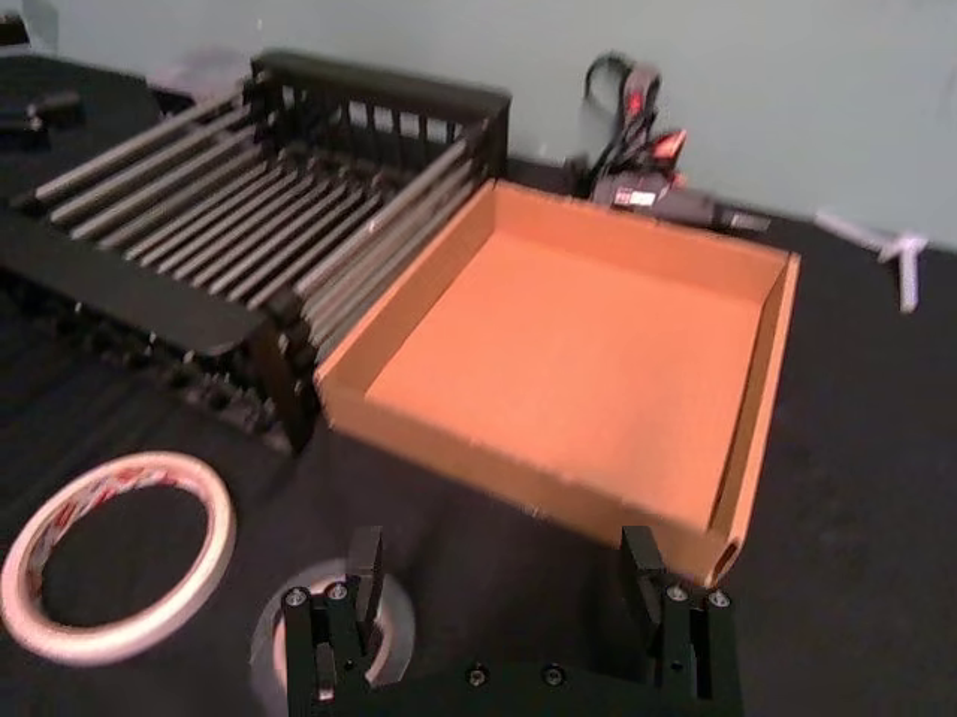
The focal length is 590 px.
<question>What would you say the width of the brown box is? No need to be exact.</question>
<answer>8 in.</answer>
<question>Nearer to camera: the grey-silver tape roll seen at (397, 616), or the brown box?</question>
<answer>The grey-silver tape roll.</answer>
